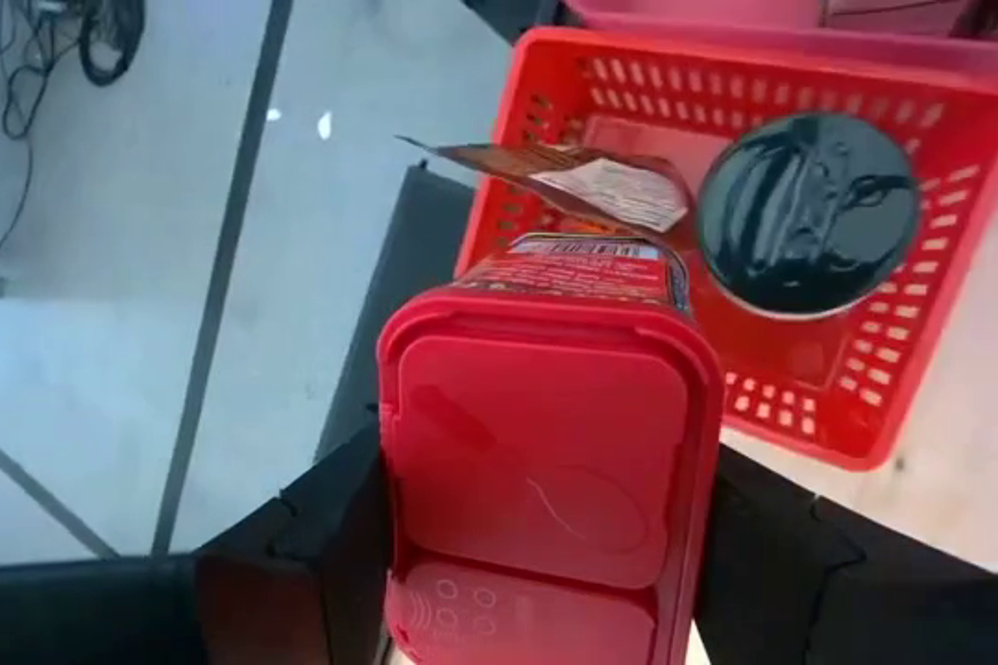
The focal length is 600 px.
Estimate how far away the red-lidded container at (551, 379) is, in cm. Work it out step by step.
Real size ≈ 4.2 cm
Opposite edges: (383, 449), (716, 449)
Size in pixels = 716 − 383 = 333 px
Depth = focal length × real size / size in pixels = 600 × 4.2 / 333 = 7.6 cm
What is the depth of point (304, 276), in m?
1.446
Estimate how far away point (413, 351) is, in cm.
7.5
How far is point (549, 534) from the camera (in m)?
0.078
